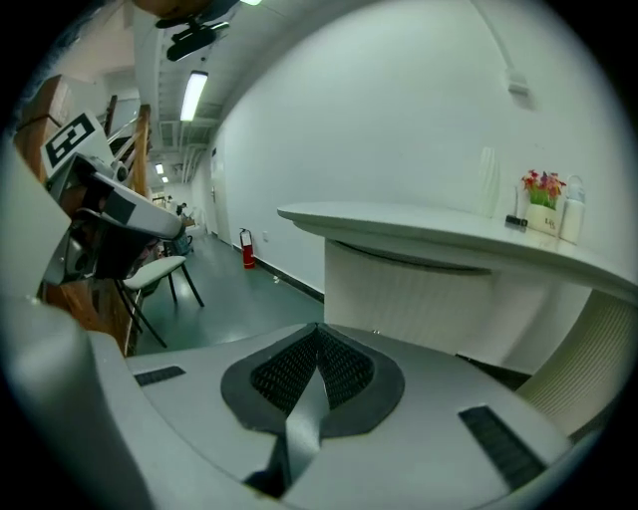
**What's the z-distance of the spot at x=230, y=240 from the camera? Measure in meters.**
approximately 2.353 meters

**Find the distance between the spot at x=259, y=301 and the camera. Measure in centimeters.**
approximately 113.9 centimeters

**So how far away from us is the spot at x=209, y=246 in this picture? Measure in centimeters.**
approximately 252.9 centimeters

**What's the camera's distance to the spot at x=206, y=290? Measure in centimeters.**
approximately 123.5 centimeters

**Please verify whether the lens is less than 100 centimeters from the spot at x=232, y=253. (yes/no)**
no

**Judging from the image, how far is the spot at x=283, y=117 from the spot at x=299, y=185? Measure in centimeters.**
approximately 59.0 centimeters

